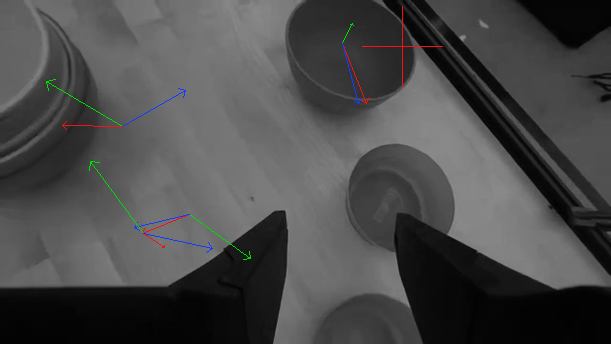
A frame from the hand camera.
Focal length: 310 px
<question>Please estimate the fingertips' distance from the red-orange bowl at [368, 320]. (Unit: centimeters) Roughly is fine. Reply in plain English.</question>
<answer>Straight-line range from the fingertips to the red-orange bowl at [368, 320]: 25 cm.</answer>
